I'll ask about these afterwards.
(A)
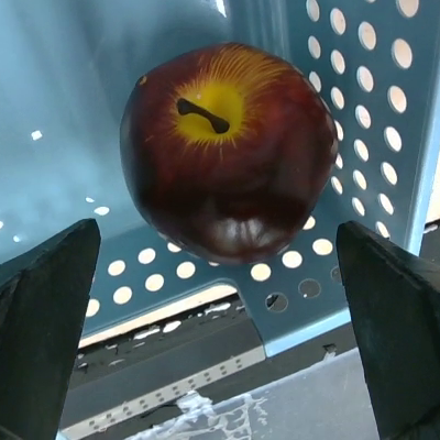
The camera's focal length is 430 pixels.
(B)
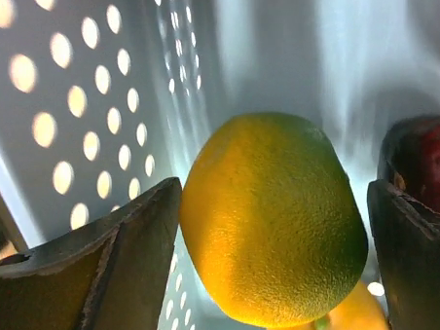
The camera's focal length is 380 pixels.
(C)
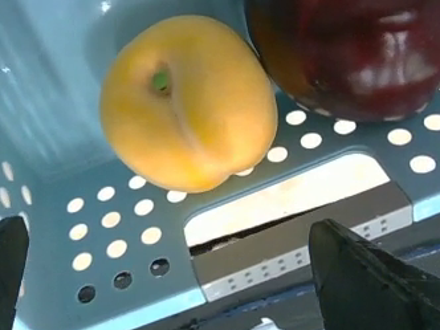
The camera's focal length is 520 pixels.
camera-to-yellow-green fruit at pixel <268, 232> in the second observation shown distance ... 11.8 centimetres
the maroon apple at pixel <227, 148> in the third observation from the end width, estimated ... 6.9 centimetres
